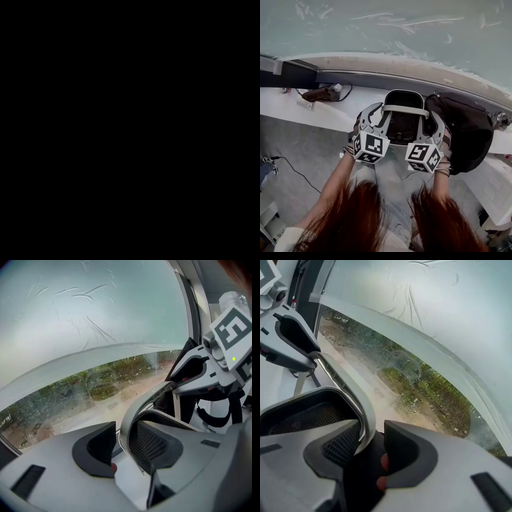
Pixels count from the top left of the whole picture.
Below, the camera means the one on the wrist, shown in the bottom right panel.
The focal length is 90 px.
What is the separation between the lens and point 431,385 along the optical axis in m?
0.311

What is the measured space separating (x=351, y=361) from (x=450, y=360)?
0.480m

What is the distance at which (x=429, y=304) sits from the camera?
13.6cm

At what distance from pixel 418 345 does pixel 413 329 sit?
3.7 centimetres

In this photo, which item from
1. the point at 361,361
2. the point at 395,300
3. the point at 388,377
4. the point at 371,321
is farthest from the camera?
the point at 361,361

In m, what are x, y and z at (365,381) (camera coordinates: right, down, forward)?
(-0.108, -0.021, 0.482)

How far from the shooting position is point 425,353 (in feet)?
0.593

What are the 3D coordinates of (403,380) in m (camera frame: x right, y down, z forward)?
(0.071, -0.022, 0.362)

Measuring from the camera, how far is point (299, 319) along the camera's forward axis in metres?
0.087

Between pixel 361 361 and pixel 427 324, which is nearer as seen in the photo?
pixel 427 324

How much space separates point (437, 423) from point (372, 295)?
0.489 meters

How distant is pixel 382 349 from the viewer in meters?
0.365

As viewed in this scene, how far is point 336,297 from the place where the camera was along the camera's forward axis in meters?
0.235

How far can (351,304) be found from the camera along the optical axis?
0.716ft

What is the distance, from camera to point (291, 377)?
1.008ft

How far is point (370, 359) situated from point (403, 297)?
0.983 ft

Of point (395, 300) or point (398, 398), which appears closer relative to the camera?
point (395, 300)
